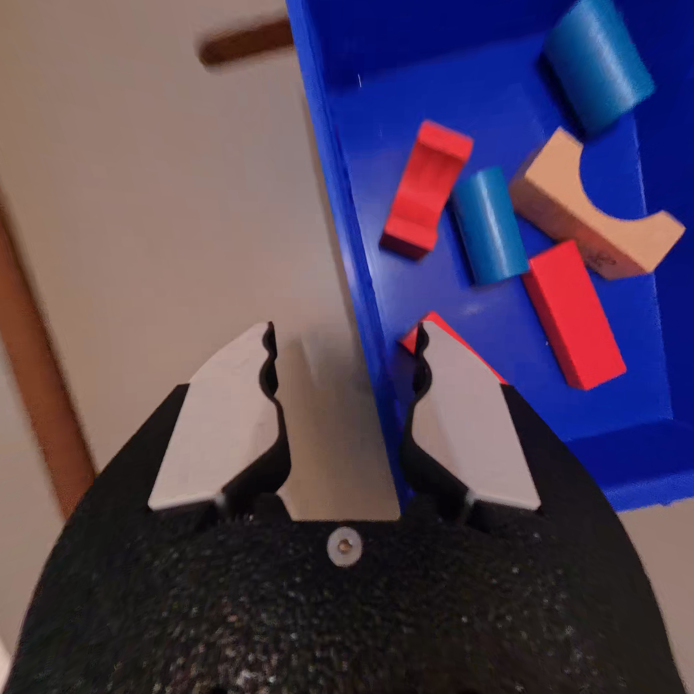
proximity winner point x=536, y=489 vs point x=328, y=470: point x=536, y=489
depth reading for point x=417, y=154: 6.5 inches
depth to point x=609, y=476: 6.7 inches
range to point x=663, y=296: 7.5 inches
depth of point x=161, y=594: 1.7 inches
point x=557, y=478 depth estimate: 2.5 inches
